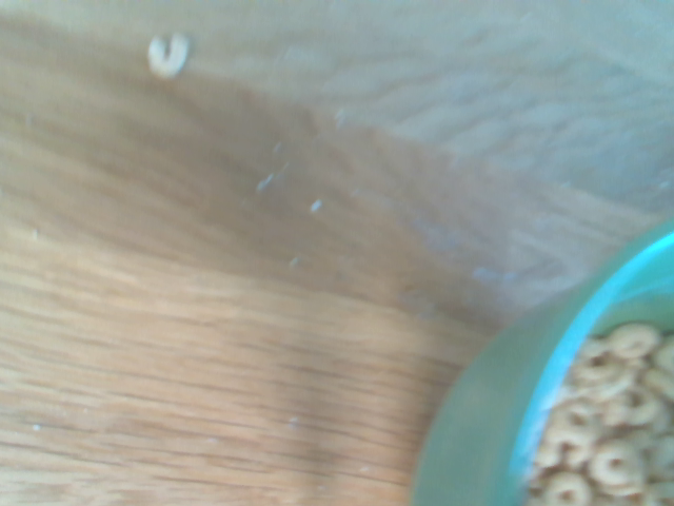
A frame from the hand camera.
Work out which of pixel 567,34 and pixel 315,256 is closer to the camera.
Pixel 315,256
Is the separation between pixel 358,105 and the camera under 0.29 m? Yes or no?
Yes
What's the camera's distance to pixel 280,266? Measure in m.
0.16 m
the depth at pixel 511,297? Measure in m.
0.19 m
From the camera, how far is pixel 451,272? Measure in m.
0.18 m
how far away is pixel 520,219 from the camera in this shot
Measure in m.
0.19 m
